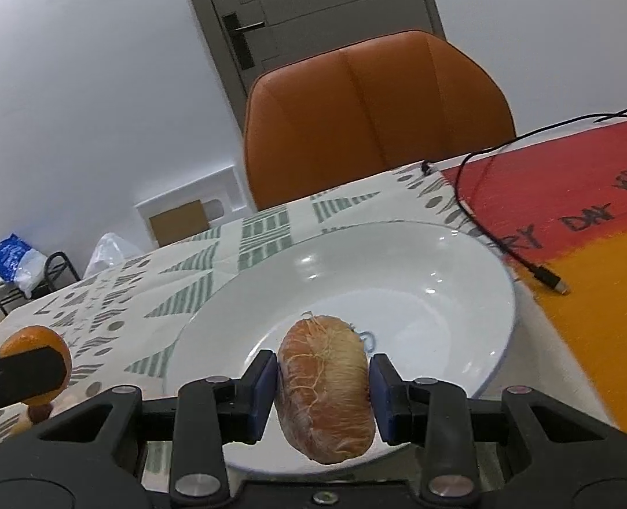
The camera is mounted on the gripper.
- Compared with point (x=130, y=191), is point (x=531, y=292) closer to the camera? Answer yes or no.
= yes
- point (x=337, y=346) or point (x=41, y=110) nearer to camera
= point (x=337, y=346)
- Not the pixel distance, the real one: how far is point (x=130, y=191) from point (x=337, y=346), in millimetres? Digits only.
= 1781
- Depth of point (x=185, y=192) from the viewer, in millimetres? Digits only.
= 1691
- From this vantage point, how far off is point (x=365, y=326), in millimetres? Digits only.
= 268
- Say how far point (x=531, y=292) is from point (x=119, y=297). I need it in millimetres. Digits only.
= 408
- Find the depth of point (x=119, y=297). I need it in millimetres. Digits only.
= 447
